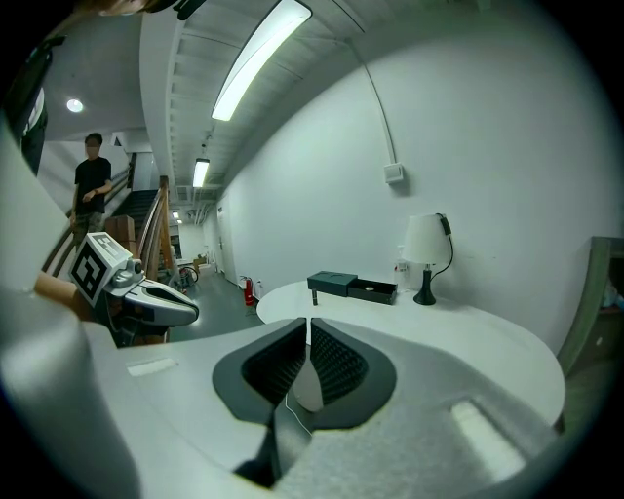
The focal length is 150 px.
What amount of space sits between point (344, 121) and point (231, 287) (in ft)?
11.467

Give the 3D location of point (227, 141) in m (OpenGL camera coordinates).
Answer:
(-1.315, 1.716, -1.893)

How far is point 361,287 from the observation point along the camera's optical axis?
0.748 meters

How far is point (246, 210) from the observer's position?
6.814ft

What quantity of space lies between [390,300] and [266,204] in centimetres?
150.9

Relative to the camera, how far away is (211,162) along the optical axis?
2356 millimetres

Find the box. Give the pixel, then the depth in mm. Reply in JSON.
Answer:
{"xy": [332, 284], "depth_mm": 723}

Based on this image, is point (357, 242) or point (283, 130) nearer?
point (357, 242)

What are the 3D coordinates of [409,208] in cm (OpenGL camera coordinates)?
(48.1, 19.2, -61.4)

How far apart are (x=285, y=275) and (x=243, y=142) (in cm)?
223.6

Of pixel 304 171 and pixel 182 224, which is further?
pixel 182 224

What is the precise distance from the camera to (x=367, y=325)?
459 millimetres

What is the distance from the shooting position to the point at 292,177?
1214 mm

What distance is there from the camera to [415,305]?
20.12 inches

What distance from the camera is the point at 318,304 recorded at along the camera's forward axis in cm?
64.9

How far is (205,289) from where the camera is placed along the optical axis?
2890mm

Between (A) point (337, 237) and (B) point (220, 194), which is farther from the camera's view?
(B) point (220, 194)

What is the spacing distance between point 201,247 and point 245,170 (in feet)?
12.031
